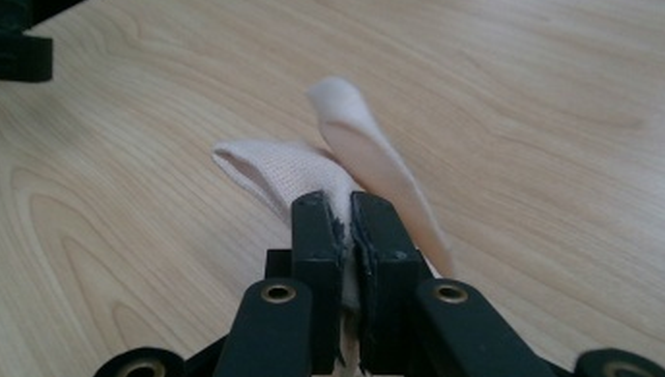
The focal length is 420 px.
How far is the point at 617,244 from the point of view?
17.1 cm

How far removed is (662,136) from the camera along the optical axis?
0.20m

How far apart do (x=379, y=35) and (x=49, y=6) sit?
30.3cm

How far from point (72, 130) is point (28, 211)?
0.191 ft

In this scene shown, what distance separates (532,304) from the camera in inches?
6.21

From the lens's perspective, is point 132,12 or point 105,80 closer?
point 105,80

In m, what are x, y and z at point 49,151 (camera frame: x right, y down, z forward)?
(-0.161, -0.021, 0.228)

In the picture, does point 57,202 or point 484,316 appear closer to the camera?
point 484,316

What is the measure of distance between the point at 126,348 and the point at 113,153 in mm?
113

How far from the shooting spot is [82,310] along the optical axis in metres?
0.17

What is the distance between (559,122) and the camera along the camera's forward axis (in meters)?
0.21

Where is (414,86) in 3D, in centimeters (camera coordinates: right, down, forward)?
(4.5, -5.6, 23.8)

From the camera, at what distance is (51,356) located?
0.506 ft

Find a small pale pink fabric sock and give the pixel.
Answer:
(335, 161)

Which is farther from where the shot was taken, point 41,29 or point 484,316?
point 41,29

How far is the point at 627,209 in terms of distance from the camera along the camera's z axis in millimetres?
180

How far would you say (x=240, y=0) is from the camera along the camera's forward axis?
312 mm

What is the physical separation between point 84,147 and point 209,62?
0.09 m
